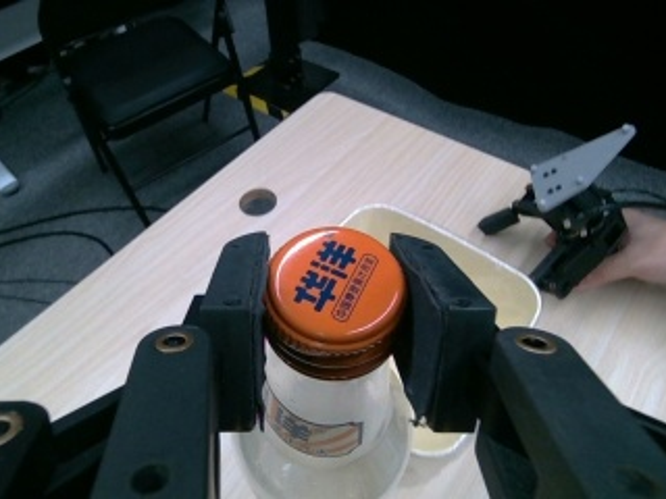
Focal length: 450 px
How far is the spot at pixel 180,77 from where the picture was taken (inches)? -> 44.2in
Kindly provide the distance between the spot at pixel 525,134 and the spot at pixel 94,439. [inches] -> 63.0in
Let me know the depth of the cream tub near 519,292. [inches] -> 13.4in
